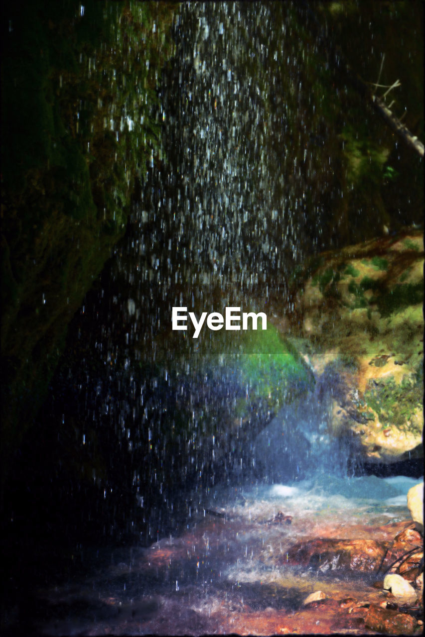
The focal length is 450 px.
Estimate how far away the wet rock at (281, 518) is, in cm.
554.7
